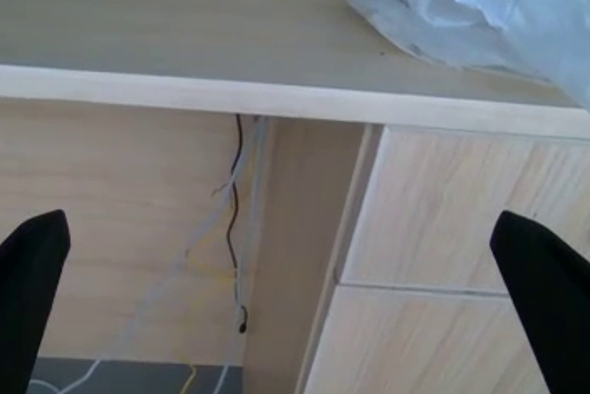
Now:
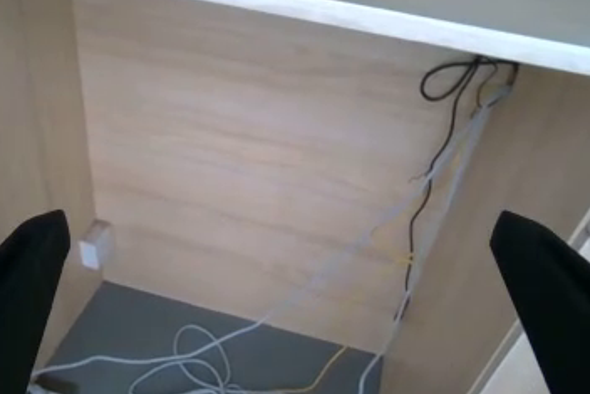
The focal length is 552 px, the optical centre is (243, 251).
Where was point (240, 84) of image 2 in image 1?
[0, 117]
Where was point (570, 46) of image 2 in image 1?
[225, 83]
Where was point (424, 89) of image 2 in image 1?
hidden
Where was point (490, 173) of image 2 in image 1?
[282, 182]
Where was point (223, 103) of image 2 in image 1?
out of view
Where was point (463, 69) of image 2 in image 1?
hidden
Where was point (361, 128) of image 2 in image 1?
[150, 146]
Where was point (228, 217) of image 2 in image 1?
hidden
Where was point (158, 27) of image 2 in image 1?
out of view
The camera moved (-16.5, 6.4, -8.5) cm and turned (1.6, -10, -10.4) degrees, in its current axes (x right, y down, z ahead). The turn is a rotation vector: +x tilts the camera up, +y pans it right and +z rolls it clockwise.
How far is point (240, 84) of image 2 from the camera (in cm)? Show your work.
Match in image 1: (0, 117)
Lens distortion: small
Without the rotation = (0, 117) rotated by (-1.6, 10, 10.4) degrees = (133, 109)
Shift in x = 133 - 240 = -107 px
Pixels from centre = 133 - 243 = -110 px
Depth = (focal length * move right - pixels from centre * move ahead) / shift = (552 * (-16.5) - (-110) * (-8.5)) / (-107) = (-9108 - 935) / (-107) = -10043 / (-107) = 93.9 cm
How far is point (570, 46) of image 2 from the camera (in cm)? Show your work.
Match in image 1: (225, 83)
Lens distortion: small
Without the rotation = (225, 83) rotated by (-1.6, 10, 10.4) degrees = (351, 106)
Shift in x = 351 - 570 = -219 px
Pixels from centre = 351 - 243 = 108 px
Depth = (focal length * move right - pixels from centre * move ahead) / shift = (552 * (-16.5) - 108 * (-8.5)) / (-219) = (-9108 - (-918)) / (-219) = -8190 / (-219) = 37.4 cm
